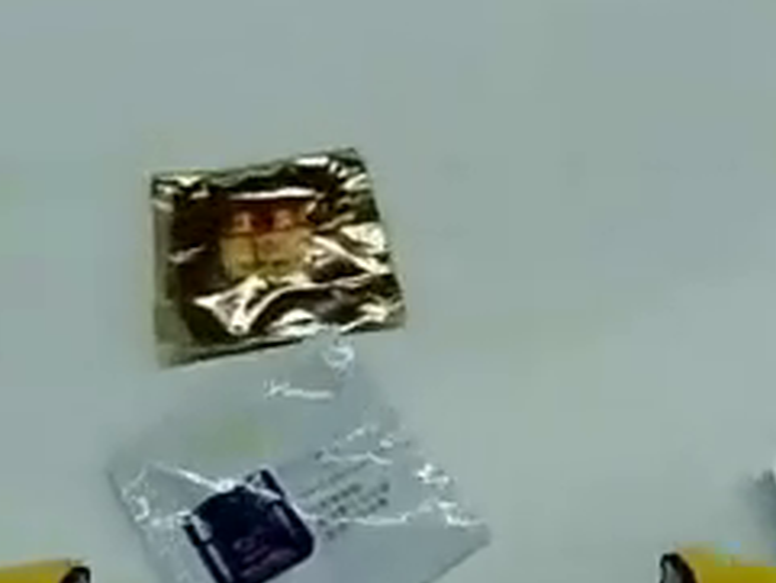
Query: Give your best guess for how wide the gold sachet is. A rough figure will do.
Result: approx. 0.06 m
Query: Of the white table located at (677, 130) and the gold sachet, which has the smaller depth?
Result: the gold sachet
